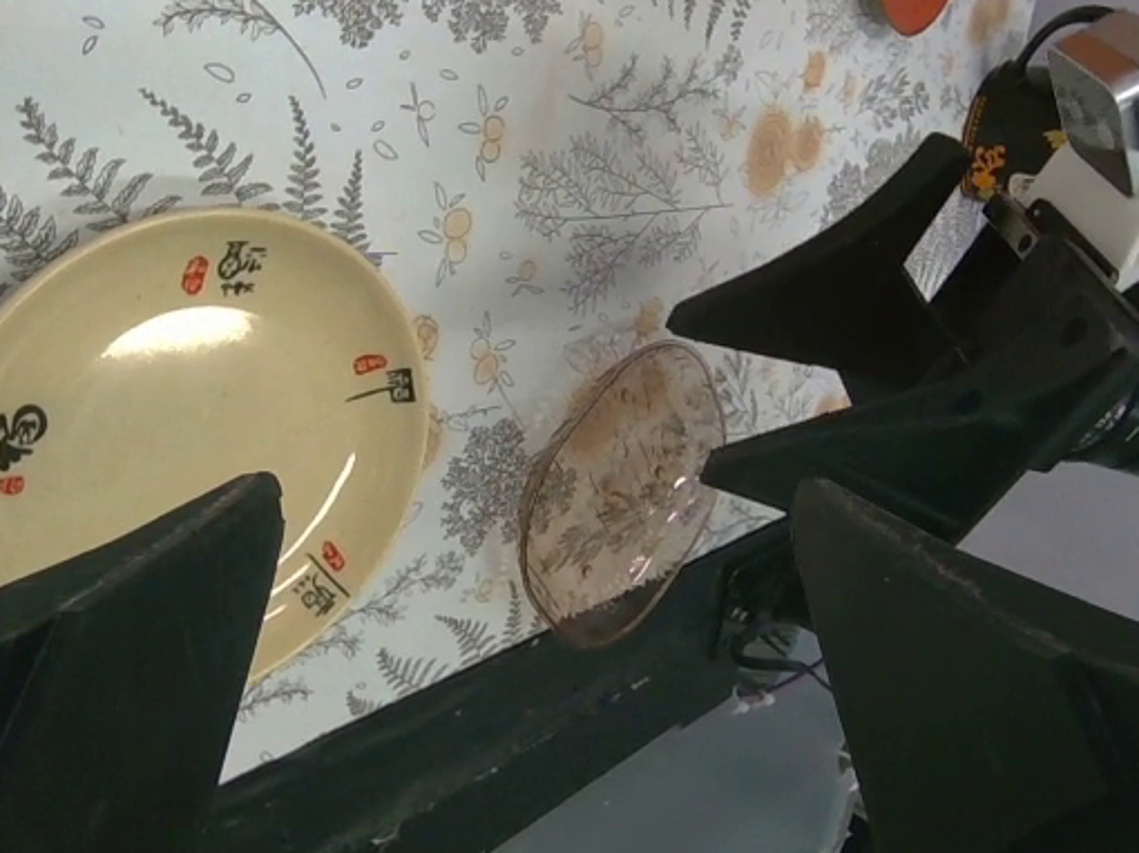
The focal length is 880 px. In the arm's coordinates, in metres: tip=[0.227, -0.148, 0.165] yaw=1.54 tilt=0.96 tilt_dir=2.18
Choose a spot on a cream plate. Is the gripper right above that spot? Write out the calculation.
Cream plate: pixel (195, 349)
Where the gripper would land: (145, 329)
Gap right in the picture ~ 0.013 m
Gap up in the picture ~ -0.010 m
Picture right, in the arm's axes = (cos(yaw), sin(yaw)) = (cos(1.54), sin(1.54)) = (0.031, 1.000)
Picture up, in the arm's axes = (-sin(yaw), cos(yaw)) = (-1.000, 0.031)
Move = gap right * picture right + gap up * picture up = 0.013 * (0.031, 1.000) + (-0.010) * (-1.000, 0.031) = (0.010, 0.013) m
Target = tip + move = (0.227, -0.148) + (0.010, 0.013) = (0.237, -0.135) m
Distance to move = sqrt(0.010**2 + 0.013**2) = 0.016 m
Lined up (within 0.02 m)? 0.016 < 0.02, so yes
